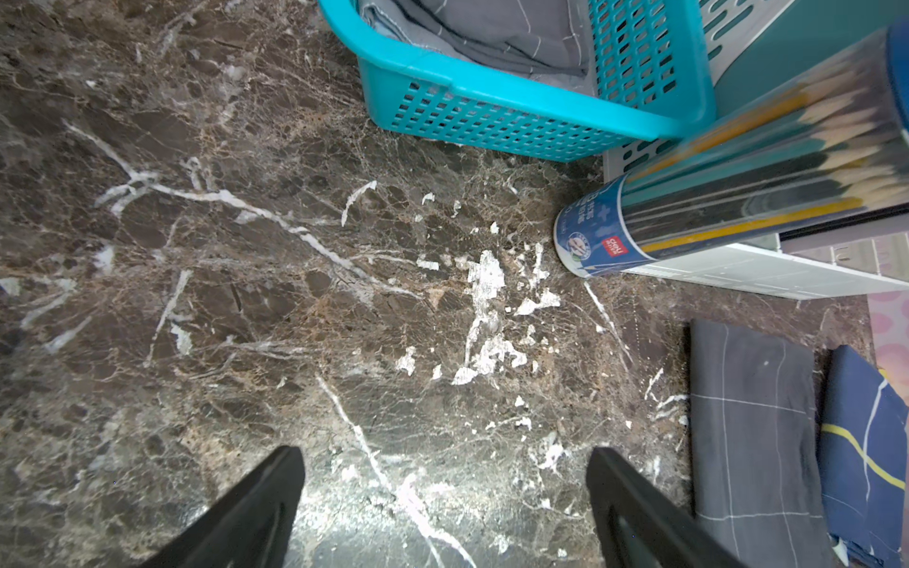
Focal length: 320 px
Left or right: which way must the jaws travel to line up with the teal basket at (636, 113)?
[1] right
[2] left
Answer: 1
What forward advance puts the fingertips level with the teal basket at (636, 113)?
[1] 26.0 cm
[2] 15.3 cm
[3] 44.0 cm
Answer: 2
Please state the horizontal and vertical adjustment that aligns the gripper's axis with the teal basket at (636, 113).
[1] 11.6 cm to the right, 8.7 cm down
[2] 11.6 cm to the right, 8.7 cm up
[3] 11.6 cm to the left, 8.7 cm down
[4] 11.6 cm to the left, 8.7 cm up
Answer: 2
